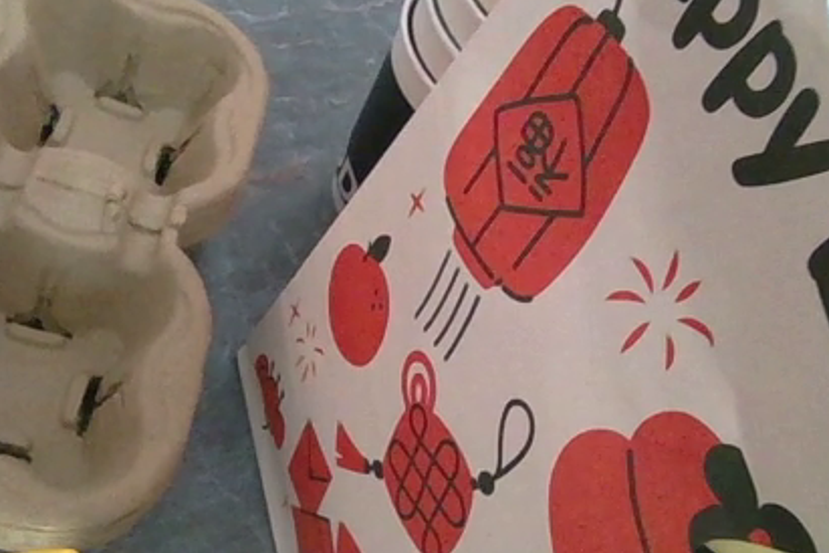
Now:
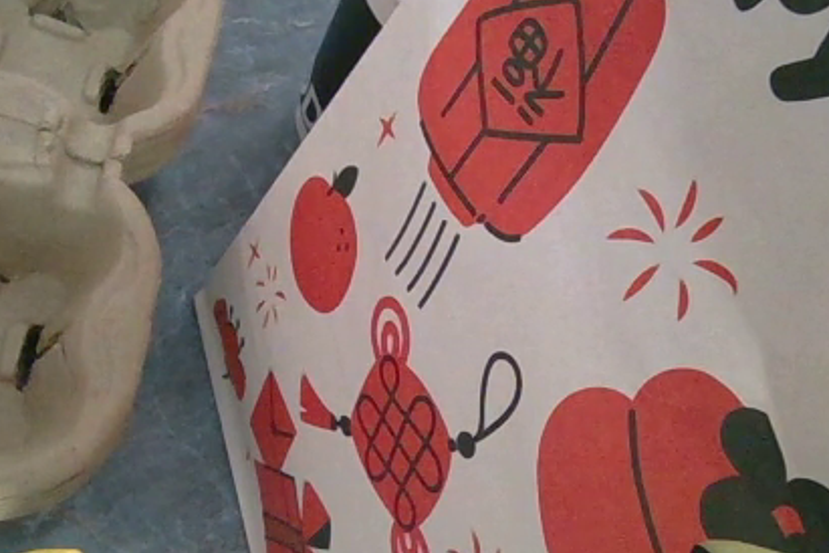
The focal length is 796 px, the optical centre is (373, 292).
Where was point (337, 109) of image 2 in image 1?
[372, 185]
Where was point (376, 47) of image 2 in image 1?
[407, 132]
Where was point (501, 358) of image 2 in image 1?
[516, 404]
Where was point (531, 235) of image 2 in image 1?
[541, 296]
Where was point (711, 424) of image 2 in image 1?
[695, 459]
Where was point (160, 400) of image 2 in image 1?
[204, 449]
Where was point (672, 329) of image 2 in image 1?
[661, 377]
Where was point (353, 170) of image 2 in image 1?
[387, 239]
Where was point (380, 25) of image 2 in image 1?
[411, 109]
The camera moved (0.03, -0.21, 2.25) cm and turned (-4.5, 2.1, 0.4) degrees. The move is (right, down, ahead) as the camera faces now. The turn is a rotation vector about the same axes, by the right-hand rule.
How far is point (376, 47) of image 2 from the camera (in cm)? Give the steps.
Match in image 1: (407, 132)
Lens distortion: small
Corrected for the turn = (407, 132) rotated by (4.5, -2.1, -0.4) degrees = (377, 66)
Shift in y = 66 − 47 = 19 px
Pixels from centre = 66 − 292 = -226 px
Depth = (focal length × move down − pixels from centre × move ahead) ÷ shift = (796 × (-0.21) − (-226) × 2.25) ÷ 19 = (-167.16 − (-508.5)) ÷ 19 = 341.34 ÷ 19 = 18.0 cm
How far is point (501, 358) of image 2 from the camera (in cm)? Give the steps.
Match in image 1: (516, 404)
Lens distortion: small
Corrected for the turn = (516, 404) rotated by (4.5, -2.1, -0.4) degrees = (486, 339)
Shift in y = 339 − 358 = -19 px
Pixels from centre = 339 − 292 = 47 px
Depth = (focal length × move down − pixels from centre × move ahead) ÷ shift = (796 × (-0.21) − 47 × 2.25) ÷ (-19) = (-167.16 − 105.75) ÷ (-19) = -272.91 ÷ (-19) = 14.4 cm
